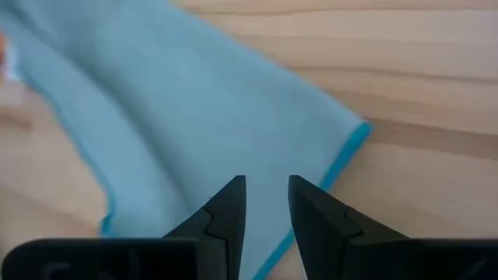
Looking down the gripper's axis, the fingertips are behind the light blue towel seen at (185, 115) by 103 millimeters.
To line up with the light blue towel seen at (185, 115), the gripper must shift left.
